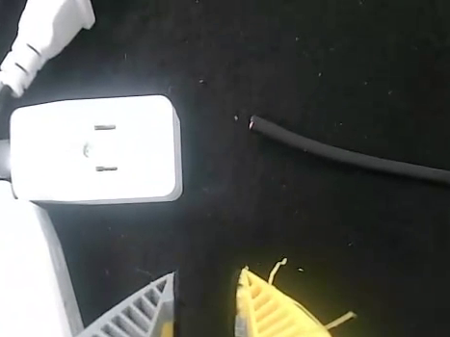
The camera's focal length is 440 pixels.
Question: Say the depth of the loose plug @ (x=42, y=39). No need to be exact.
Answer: 13 cm

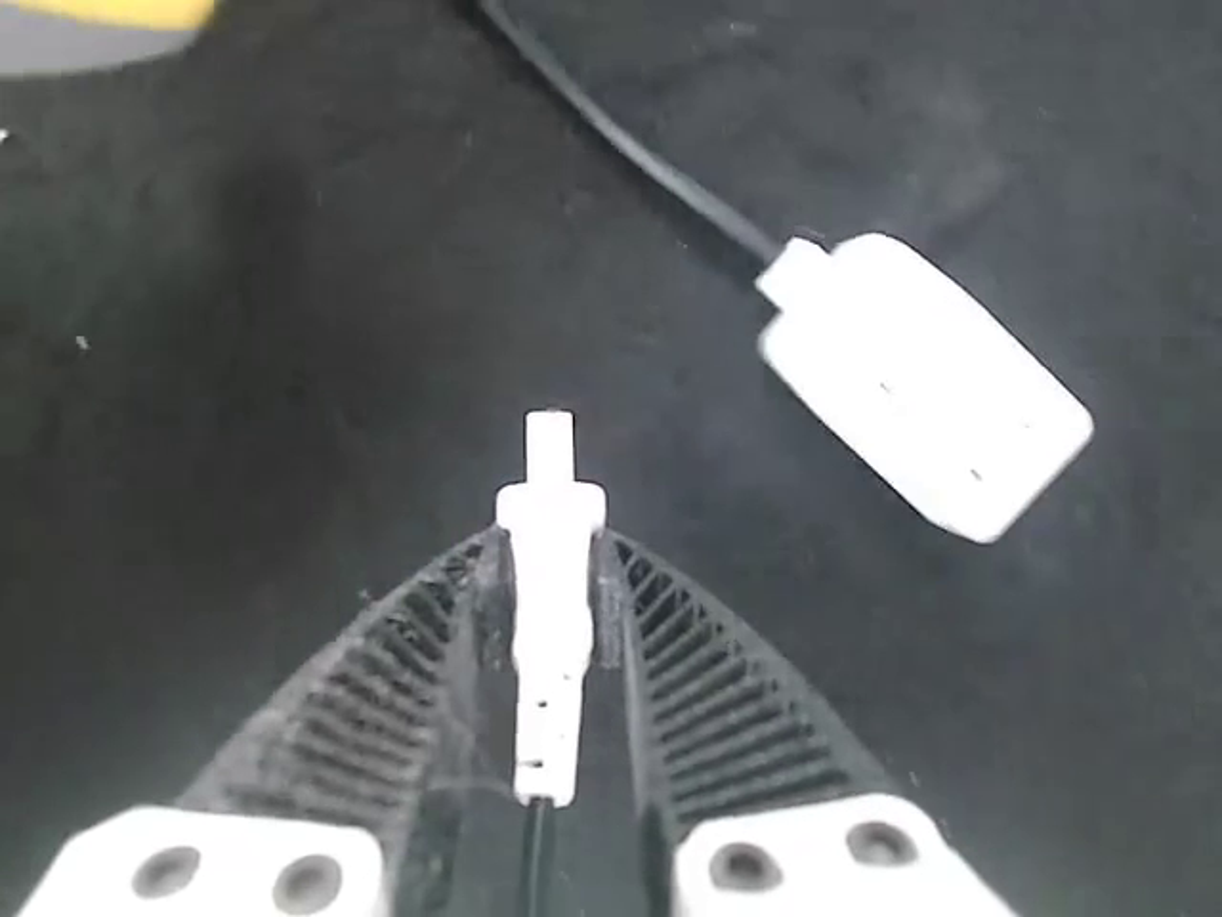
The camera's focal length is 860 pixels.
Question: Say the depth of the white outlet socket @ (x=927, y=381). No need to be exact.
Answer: 15 cm

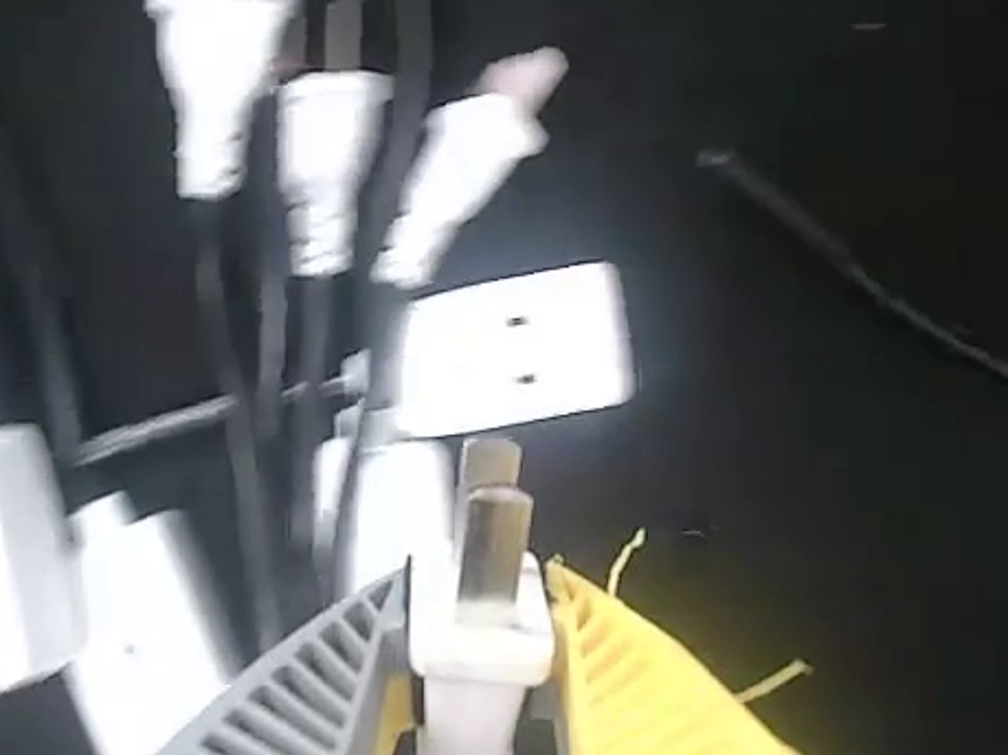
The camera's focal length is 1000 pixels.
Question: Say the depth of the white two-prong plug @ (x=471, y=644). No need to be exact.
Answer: 11 cm

